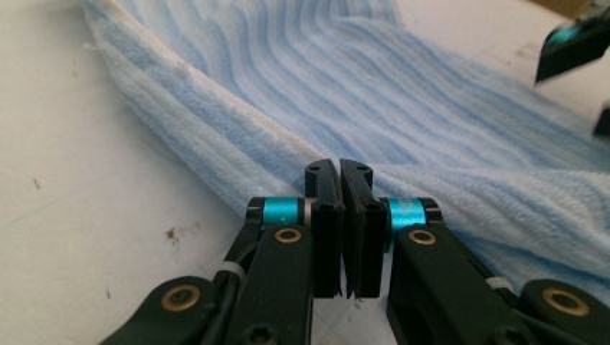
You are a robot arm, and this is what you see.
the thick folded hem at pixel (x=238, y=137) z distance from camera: 12.7 cm
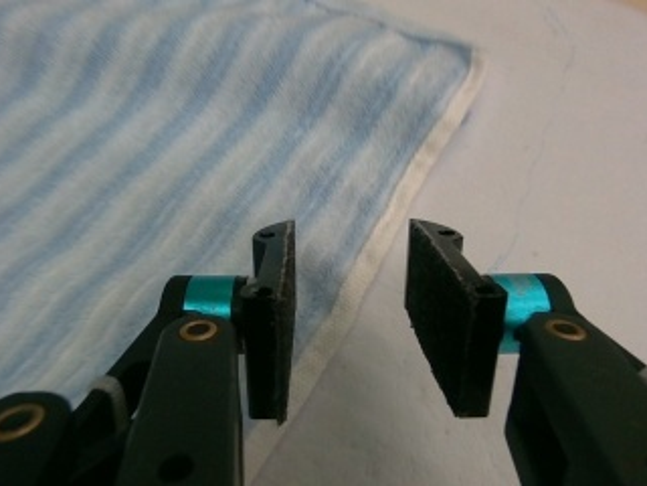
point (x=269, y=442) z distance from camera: 10.9 cm
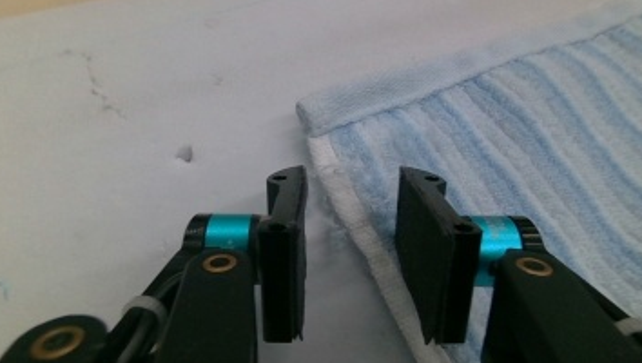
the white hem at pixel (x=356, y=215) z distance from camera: 10.3 cm
